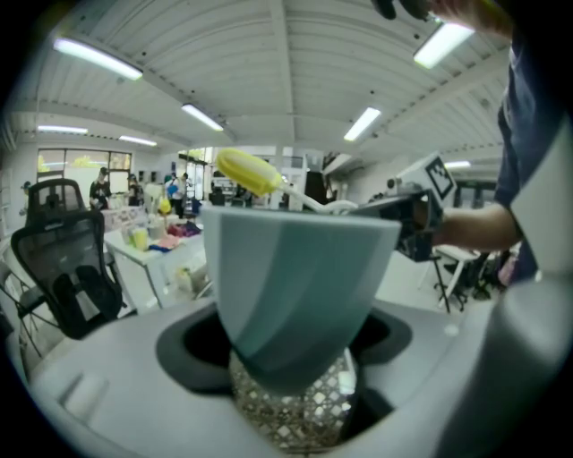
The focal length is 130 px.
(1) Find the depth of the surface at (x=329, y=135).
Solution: 309.7cm
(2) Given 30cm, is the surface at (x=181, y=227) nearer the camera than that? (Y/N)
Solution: N
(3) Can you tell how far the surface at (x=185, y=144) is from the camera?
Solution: 348.1cm
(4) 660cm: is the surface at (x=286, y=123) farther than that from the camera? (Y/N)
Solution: N
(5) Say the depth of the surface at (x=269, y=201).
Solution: 416.8cm
